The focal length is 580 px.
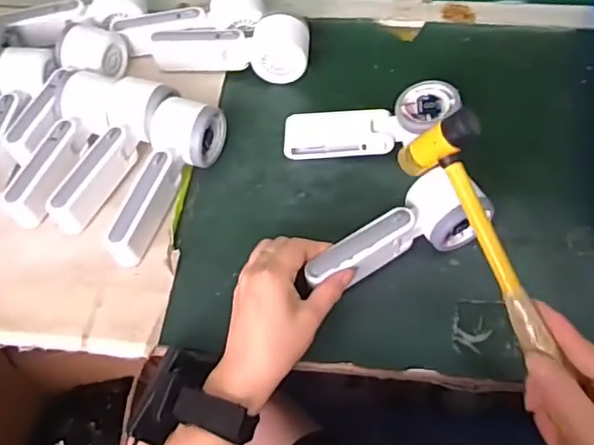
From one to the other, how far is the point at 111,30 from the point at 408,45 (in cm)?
32.2

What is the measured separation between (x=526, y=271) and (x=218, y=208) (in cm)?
28.3

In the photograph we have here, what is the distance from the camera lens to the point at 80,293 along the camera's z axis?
50.8 cm

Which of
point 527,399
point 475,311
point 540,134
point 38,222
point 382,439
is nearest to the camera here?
point 527,399

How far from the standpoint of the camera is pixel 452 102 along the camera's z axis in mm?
526

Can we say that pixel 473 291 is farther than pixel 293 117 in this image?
No

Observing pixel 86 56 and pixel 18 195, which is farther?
pixel 86 56

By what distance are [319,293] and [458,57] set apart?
344mm

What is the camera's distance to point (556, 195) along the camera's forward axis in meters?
0.541

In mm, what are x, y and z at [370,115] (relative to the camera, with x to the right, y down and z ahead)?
(71, -104, 565)

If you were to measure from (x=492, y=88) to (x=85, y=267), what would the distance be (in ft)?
1.461

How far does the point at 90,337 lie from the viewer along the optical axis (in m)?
0.483

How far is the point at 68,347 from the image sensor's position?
484 mm

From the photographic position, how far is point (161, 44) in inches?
24.45

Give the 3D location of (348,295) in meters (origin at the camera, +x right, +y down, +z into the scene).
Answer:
(0.043, 0.062, 0.496)

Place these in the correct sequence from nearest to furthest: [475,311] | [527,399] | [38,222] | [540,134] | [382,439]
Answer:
[527,399]
[475,311]
[38,222]
[540,134]
[382,439]

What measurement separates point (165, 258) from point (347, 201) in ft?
0.564

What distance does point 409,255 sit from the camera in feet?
1.673

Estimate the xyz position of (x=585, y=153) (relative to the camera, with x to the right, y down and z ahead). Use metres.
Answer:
(0.277, -0.066, 0.561)

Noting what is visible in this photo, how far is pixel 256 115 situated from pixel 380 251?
0.210m

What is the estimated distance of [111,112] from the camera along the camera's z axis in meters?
0.566

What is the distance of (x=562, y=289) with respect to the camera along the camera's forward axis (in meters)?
0.498

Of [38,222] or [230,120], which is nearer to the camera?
[38,222]
